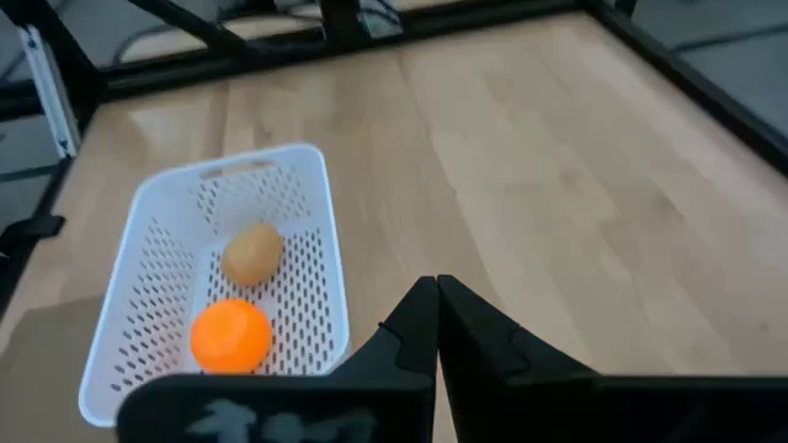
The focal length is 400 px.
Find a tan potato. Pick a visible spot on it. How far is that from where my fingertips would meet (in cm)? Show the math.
Where the fingertips would meet: at (434, 290), depth ≈ 10.9 cm
Tan potato: at (253, 251), depth ≈ 31.9 cm
Ahead = object depth − fingertip depth = 31.9 − 10.9 = 21.0 cm
Right of the fingertips ≈ -12.5 cm
Down from the fingertips ≈ 0.5 cm
Distance = √(ahead² + right² + down²) = √(21.0² + (-12.5)² + 0.5²) = 24.4 cm
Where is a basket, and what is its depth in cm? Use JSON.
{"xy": [203, 198], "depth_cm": 34.0}
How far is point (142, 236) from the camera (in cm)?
29.3
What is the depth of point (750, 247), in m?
0.326
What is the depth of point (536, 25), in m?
0.582
